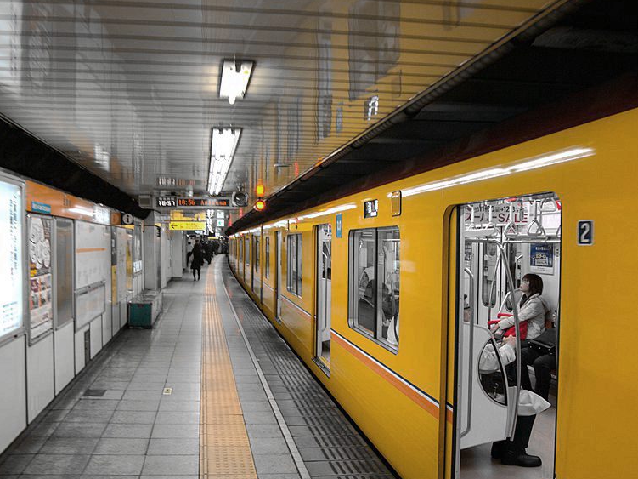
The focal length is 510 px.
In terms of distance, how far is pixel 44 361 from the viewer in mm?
5029

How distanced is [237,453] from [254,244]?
11486mm

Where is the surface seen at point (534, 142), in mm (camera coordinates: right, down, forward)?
(1037, -466, 2558)

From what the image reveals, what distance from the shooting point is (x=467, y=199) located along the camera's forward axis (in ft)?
10.1

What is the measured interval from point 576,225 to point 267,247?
34.1 feet

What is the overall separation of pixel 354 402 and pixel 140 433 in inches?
82.9

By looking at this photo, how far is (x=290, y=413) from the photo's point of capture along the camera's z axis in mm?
5512

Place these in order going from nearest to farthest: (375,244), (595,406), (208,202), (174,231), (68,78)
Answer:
(595,406) < (68,78) < (375,244) < (208,202) < (174,231)

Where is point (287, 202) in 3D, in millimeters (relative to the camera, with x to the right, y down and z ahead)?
(-601, -700, 9600)

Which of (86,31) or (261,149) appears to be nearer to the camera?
(86,31)

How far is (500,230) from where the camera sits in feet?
19.7

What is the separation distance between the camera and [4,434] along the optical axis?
3.97 meters

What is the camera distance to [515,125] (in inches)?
114

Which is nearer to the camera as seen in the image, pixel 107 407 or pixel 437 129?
pixel 437 129

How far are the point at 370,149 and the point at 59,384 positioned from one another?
14.0 ft

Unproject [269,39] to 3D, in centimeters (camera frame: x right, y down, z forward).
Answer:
(-24, -95, 243)

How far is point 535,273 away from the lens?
5915 millimetres

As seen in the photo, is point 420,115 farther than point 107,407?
No

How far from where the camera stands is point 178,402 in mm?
5662

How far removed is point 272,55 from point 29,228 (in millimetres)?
3158

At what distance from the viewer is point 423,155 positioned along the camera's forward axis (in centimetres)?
404

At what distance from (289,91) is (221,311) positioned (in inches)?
415

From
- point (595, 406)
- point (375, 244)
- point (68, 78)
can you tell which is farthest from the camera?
point (375, 244)
